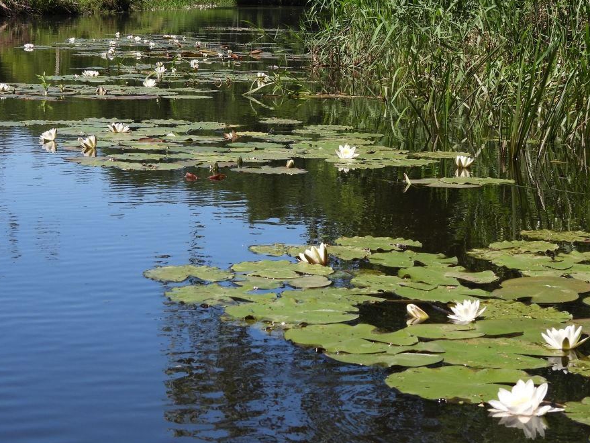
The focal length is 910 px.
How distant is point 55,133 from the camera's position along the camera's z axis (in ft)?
16.3

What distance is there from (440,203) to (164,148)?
5.57 ft

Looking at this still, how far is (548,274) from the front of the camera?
272 centimetres

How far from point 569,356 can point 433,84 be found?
3.94m

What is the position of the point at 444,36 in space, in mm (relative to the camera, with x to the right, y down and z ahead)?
(942, -1169, 5698)

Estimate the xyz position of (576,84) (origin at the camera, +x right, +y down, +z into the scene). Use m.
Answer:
(1.47, -0.71, 4.71)

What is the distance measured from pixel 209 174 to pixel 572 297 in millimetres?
2217

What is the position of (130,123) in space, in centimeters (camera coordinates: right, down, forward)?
(-103, -62, 567)

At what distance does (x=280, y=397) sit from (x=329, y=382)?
4.9 inches

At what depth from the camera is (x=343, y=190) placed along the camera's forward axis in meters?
4.07

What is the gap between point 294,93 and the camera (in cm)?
790

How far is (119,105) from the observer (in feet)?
22.2

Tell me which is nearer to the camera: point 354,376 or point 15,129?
point 354,376

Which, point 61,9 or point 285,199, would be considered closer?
point 285,199

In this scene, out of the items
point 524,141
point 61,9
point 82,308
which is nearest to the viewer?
point 82,308

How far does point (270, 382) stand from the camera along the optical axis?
6.39ft

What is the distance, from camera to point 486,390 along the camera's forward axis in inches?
72.3

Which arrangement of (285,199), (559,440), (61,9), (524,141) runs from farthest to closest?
1. (61,9)
2. (524,141)
3. (285,199)
4. (559,440)

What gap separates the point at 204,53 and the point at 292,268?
9025mm

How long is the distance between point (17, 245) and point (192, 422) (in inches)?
58.0

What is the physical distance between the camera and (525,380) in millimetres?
1890

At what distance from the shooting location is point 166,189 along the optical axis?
399 cm

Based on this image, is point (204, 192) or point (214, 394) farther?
point (204, 192)
